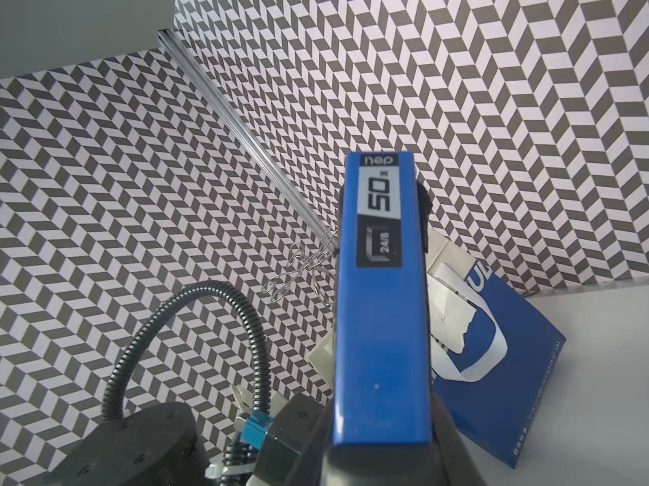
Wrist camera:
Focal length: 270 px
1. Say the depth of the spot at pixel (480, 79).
About 373 millimeters from the camera.
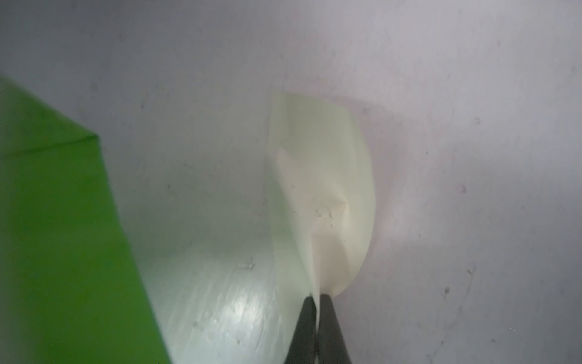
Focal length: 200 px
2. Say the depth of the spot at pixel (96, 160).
About 107 millimeters from the camera.
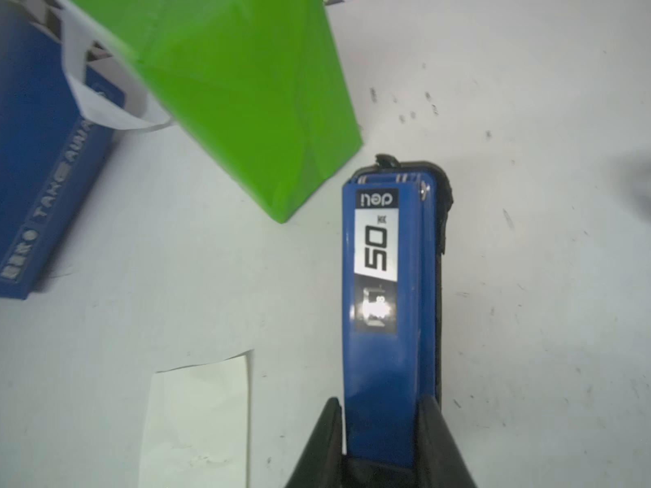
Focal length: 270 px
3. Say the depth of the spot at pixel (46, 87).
About 271 millimeters from the camera.
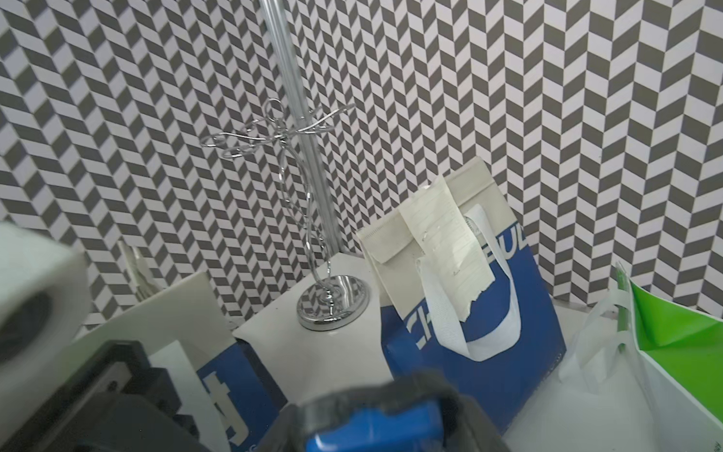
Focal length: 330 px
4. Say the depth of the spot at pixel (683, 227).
About 405 millimeters from the camera.
